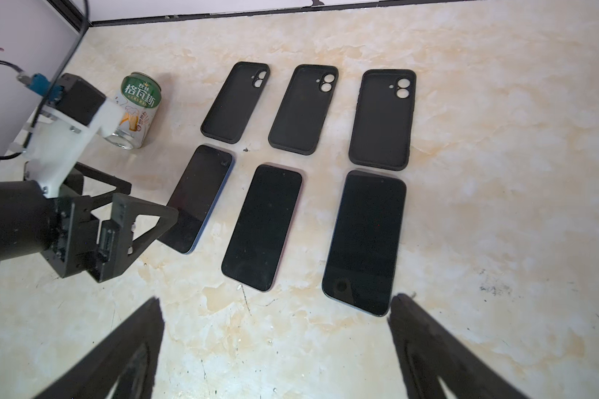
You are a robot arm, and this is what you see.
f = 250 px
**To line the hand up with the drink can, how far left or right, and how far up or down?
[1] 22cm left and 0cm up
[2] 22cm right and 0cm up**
[1] 22cm left and 0cm up

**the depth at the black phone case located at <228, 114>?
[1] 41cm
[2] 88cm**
[1] 41cm

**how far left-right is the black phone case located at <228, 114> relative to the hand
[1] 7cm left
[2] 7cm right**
[1] 7cm left

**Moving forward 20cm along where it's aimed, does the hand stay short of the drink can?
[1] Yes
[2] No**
[1] Yes

